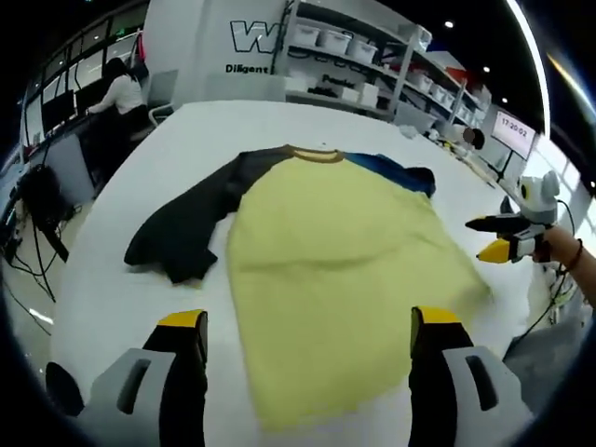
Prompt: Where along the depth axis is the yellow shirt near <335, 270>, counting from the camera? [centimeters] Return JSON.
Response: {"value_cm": 20}

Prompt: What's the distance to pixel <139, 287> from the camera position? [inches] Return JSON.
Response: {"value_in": 5}

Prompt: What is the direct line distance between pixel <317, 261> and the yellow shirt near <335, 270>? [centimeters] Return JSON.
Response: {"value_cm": 2}

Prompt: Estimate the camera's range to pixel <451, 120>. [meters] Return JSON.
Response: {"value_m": 2.40}

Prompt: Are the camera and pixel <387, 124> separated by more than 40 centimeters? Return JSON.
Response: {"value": true}

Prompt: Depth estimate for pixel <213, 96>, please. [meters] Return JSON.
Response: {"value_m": 0.80}

